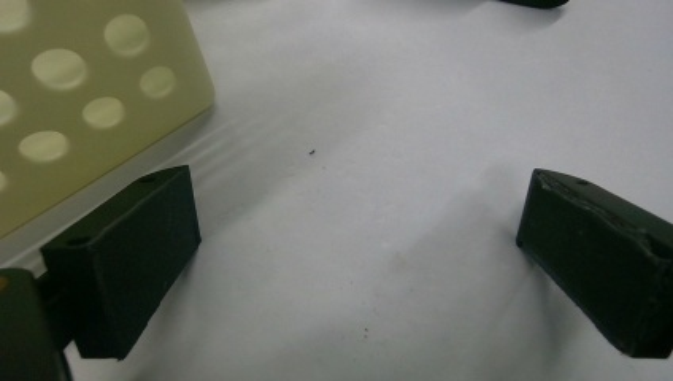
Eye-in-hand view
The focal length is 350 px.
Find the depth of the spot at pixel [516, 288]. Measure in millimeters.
92 millimeters
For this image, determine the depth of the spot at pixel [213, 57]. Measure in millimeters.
124 millimeters
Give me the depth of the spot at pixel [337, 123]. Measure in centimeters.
11.3 centimeters
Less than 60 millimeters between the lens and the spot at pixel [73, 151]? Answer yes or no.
No
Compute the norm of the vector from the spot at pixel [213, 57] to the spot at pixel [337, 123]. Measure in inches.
2.1 inches
